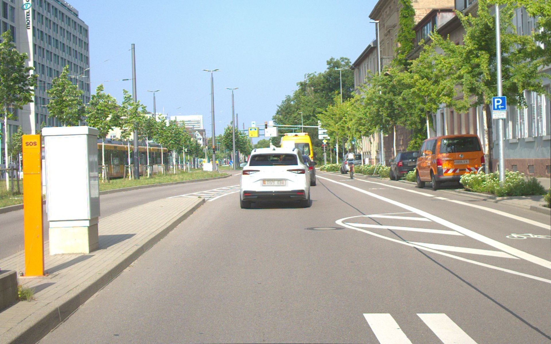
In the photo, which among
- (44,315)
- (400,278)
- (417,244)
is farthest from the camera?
(417,244)

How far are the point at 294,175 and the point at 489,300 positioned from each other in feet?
46.9

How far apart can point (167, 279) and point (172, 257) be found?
2.31 metres

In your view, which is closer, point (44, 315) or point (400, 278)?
point (44, 315)

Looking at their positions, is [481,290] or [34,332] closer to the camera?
[34,332]

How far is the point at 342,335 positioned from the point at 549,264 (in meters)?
6.01

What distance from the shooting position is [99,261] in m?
13.3

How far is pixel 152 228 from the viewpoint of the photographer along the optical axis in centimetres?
1879

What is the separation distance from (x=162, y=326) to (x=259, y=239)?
8735 mm

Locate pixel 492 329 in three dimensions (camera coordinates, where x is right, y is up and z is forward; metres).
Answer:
(1.93, -1.42, 8.70)

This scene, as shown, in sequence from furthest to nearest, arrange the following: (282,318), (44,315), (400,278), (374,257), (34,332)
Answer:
(374,257) > (400,278) > (282,318) > (44,315) > (34,332)

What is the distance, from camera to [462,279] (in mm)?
12219

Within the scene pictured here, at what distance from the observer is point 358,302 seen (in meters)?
10.3

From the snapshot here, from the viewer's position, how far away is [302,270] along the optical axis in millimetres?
12983

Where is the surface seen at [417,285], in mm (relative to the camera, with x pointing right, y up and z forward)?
(1711, -1377, 11653)

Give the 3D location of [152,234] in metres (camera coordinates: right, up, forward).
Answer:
(-2.13, -1.15, 17.25)

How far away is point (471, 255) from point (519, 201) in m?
13.1

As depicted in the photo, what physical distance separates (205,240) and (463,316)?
8.40m

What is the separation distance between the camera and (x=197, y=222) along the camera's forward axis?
21939mm

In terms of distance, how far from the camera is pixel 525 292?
11.0m

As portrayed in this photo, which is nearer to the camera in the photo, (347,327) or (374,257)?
(347,327)

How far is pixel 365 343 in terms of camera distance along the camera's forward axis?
26.7 feet

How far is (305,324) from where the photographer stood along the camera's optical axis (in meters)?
8.97
